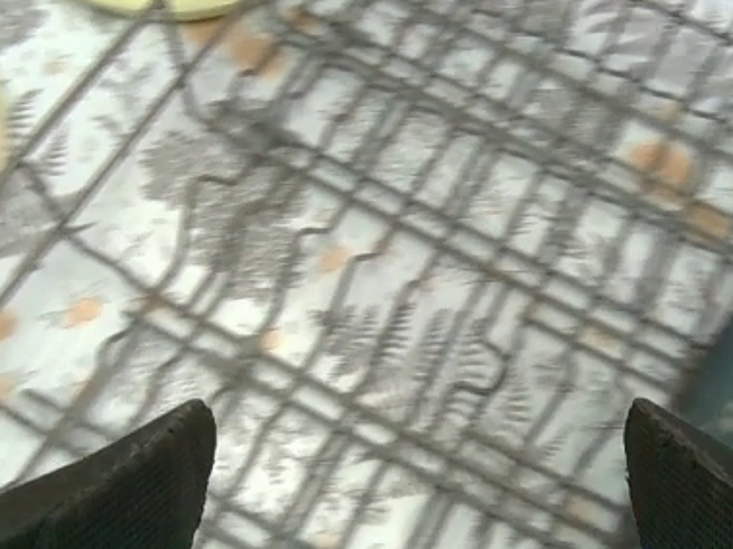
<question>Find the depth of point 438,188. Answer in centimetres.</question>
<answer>43.2</answer>
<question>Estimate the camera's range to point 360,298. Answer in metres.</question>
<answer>0.405</answer>
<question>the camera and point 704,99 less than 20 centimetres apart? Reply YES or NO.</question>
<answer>NO</answer>
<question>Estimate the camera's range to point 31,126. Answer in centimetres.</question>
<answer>44.5</answer>
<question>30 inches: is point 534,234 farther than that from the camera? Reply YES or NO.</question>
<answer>NO</answer>
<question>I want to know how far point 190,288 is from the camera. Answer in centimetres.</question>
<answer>40.4</answer>
